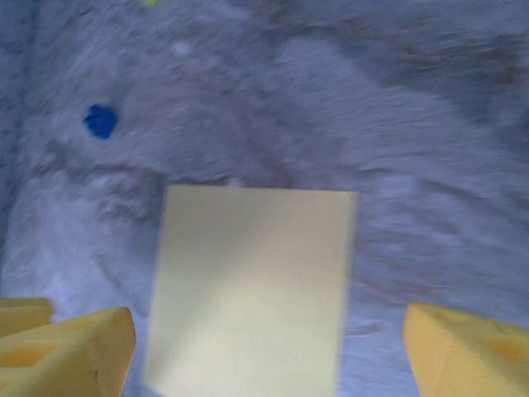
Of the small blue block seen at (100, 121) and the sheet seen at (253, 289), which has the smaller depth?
The nearer one is the sheet.
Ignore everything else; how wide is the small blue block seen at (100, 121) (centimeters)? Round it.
Looks like 4 cm.
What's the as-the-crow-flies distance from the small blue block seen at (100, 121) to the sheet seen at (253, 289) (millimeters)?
Roughly 291 mm in a straight line.
